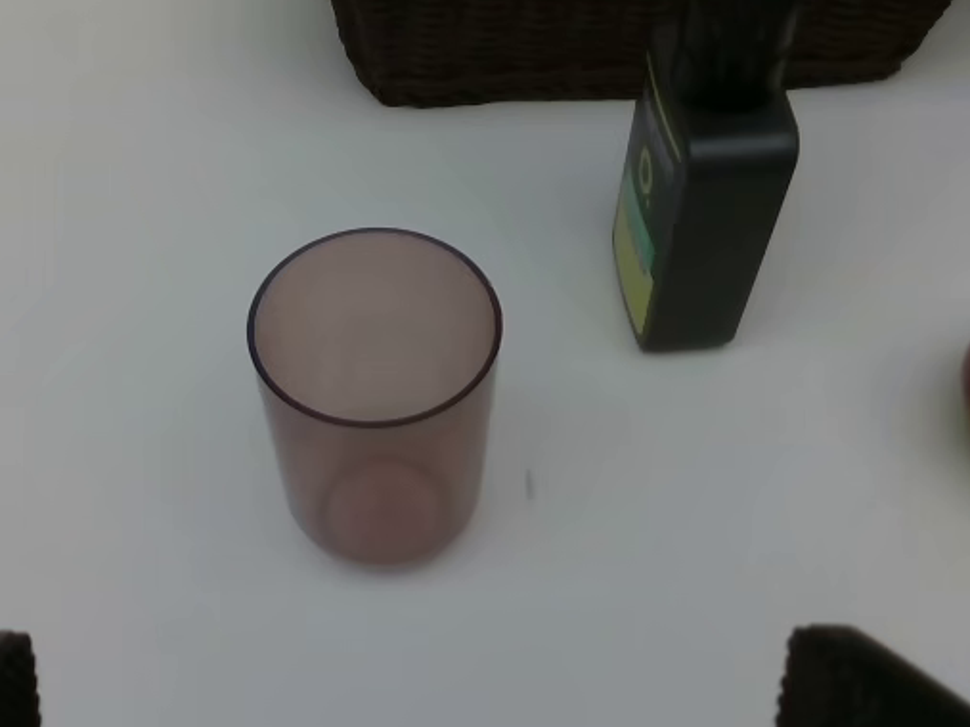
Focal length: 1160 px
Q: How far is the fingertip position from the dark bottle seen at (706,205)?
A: 28.3 centimeters
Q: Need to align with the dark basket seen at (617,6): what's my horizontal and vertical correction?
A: right by 9.7 centimeters; up by 3.0 centimeters
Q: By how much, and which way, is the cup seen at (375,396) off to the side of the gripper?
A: left by 0.3 centimeters
